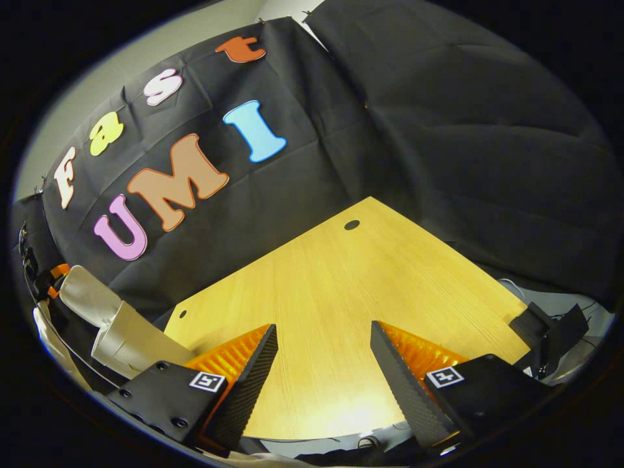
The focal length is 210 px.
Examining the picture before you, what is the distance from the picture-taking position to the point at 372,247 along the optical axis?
580mm

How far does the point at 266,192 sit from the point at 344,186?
327mm

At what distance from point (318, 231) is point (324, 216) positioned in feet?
0.403

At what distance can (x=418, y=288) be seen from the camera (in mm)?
378

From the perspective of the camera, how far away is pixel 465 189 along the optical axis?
64.7 centimetres

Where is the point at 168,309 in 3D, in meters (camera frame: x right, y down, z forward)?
(-0.762, 0.427, 0.874)

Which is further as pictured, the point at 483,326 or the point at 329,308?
the point at 329,308

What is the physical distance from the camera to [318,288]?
0.528 m

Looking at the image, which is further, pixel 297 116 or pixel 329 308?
pixel 297 116

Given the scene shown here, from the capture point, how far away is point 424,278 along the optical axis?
392 millimetres

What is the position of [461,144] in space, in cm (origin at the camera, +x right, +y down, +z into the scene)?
(50.3, -36.4, 54.2)

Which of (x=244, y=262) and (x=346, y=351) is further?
(x=244, y=262)

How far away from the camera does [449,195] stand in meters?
0.737

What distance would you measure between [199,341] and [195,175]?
0.667 m

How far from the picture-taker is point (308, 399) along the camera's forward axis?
25.9 cm

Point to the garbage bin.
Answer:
(127, 338)

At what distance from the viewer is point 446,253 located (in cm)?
41.5

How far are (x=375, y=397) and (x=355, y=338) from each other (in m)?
0.139
